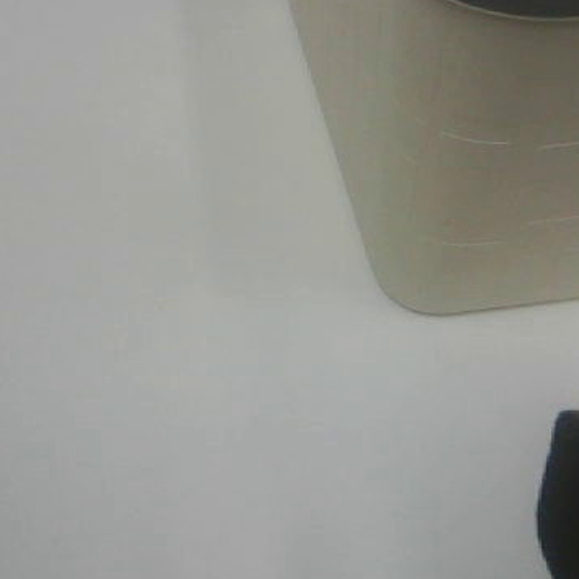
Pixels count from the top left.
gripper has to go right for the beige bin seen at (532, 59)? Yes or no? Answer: yes
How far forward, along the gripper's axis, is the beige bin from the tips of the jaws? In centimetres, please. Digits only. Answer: 18.1
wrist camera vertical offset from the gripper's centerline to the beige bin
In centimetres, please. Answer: 3.5 up
